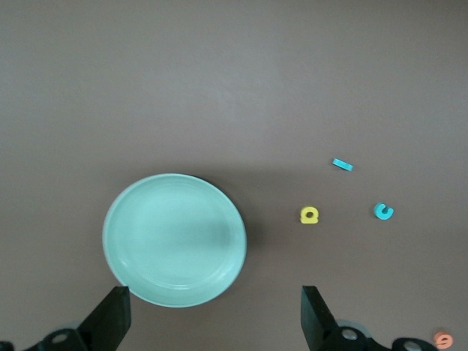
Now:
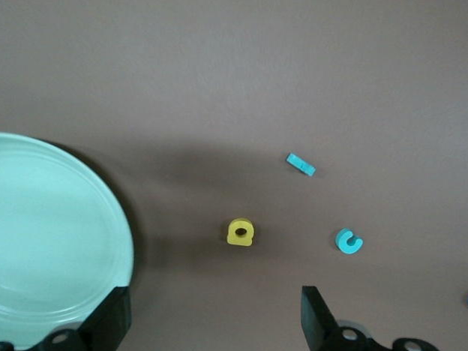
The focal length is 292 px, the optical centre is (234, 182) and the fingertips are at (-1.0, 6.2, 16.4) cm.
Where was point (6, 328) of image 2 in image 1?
[166, 296]
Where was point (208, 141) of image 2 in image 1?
[280, 159]
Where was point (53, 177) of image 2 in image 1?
[193, 196]
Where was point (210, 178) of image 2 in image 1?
[284, 182]
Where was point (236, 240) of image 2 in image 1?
[307, 220]
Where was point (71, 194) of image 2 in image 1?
[204, 205]
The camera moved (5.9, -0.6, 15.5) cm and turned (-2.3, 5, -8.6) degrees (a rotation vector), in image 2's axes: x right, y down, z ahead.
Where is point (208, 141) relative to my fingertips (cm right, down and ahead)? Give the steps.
Same point in image 1: (280, 159)
Lens distortion: small
Corrected for the turn = (280, 159) rotated by (2.3, -5, 8.6) degrees = (258, 153)
Parallax in x = 258 − 208 = 50 px
Pixels from centre = 258 − 234 = 24 px
Depth = (focal length × move right − pixels from centre × move ahead) ÷ parallax = (292 × 5.9 − 24 × 15.5) ÷ 50 = (1722.8 − 372) ÷ 50 = 1350.8 ÷ 50 = 27.0 cm
Right of the camera = (x − centre x) × depth ÷ focal length = (208 − 234) × 27.0 ÷ 292 = -2.4 cm
Down from the camera = (y − centre y) × depth ÷ focal length = (141 − 182) × 27.0 ÷ 292 = -3.8 cm
Offset = (right, down, depth) − fingertips = (-2.4, -3.8, 27.0) − (-1.0, 6.2, 16.4) = (-1.4, -10.0, 10.6) cm
Would the fingertips close on that exact spot? no
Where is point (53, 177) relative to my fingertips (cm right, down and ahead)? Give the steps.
Same point in image 1: (193, 196)
Lens distortion: small
Corrected for the turn = (193, 196) rotated by (2.3, -5, 8.6) degrees = (166, 176)
Parallax in x = 166 − 53 = 113 px
Pixels from centre = 166 − 234 = -68 px
Depth = (focal length × move right − pixels from centre × move ahead) ÷ parallax = (292 × 5.9 − (-68) × 15.5) ÷ 113 = (1722.8 − (-1054)) ÷ 113 = 2776.8 ÷ 113 = 24.6 cm
Right of the camera ≈ -15.5 cm
Down from the camera ≈ -0.4 cm
Offset = (right, down, depth) − fingertips = (-15.5, -0.4, 24.6) − (-1.0, 6.2, 16.4) = (-14.5, -6.6, 8.2) cm
Would the fingertips close on that exact spot? no
